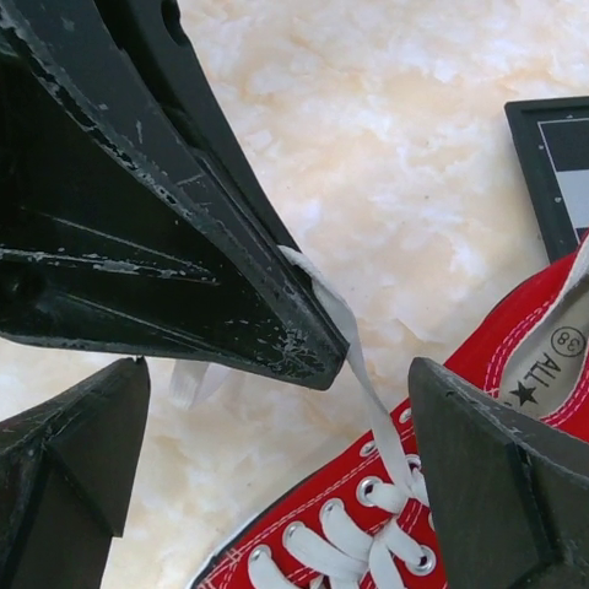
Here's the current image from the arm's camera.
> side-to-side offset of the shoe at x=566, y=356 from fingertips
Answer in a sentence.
The side offset from the fingertips to the shoe at x=566, y=356 works out to 10.5 cm right.
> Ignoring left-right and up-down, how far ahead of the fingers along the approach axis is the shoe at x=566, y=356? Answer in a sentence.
Looking down the gripper's axis, the fingertips are behind the shoe at x=566, y=356 by 2.7 cm.
